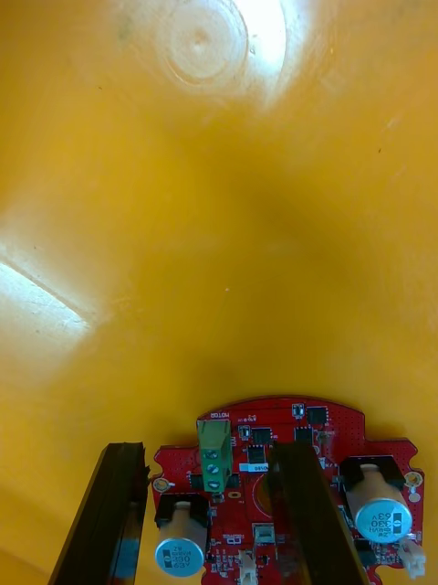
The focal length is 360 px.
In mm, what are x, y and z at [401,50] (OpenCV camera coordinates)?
(42, -51, 77)

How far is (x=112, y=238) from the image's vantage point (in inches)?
3.88

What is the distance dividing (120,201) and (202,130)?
1.09 inches

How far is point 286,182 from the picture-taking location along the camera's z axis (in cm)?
8.9

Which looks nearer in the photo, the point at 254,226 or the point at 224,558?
the point at 254,226

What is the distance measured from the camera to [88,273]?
103 millimetres

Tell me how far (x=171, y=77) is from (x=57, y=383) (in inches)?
3.88

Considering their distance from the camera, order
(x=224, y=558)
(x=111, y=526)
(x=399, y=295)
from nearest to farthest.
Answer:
(x=111, y=526) < (x=399, y=295) < (x=224, y=558)

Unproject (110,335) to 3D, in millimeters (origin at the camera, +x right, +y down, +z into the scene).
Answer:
(-31, 16, 110)

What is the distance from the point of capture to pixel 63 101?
0.283ft

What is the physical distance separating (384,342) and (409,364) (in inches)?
0.44

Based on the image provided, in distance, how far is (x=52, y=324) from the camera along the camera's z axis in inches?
4.35

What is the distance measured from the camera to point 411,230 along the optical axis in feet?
0.300

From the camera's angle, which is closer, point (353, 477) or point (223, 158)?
point (223, 158)

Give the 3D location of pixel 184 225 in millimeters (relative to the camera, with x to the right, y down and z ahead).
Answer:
(-7, -15, 96)

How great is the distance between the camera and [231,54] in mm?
80

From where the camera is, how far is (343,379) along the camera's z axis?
110mm

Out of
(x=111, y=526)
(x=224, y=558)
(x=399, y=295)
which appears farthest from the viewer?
(x=224, y=558)

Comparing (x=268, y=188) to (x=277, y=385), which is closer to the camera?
(x=268, y=188)

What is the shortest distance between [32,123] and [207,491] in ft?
0.406

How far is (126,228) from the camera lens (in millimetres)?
97

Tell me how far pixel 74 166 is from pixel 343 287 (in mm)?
78

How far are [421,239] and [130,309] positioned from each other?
8.2cm
